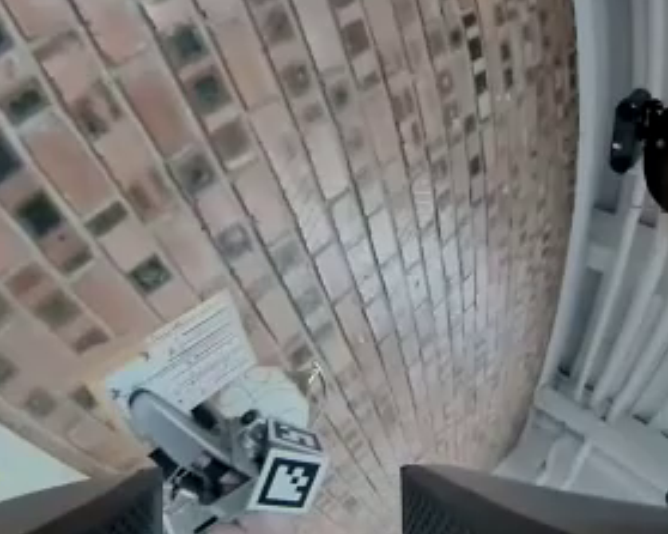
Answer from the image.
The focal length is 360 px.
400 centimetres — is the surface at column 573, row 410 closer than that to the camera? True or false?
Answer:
True.
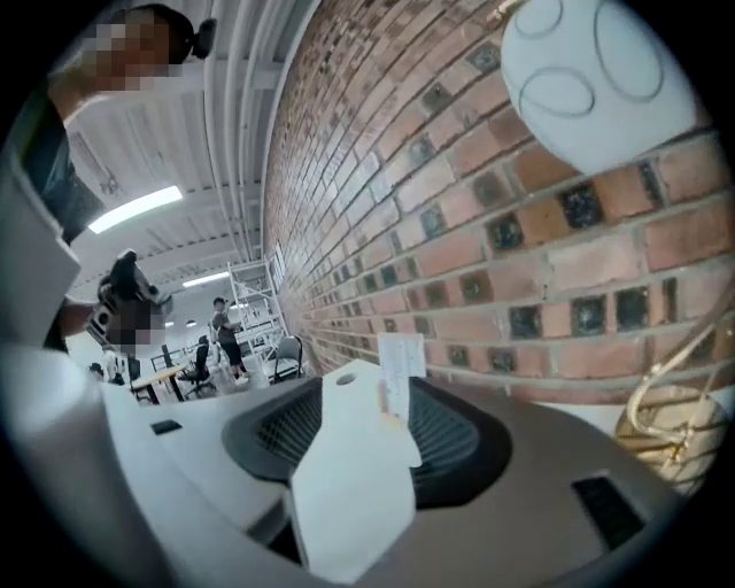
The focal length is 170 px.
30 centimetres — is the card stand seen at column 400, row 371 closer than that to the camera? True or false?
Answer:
True.
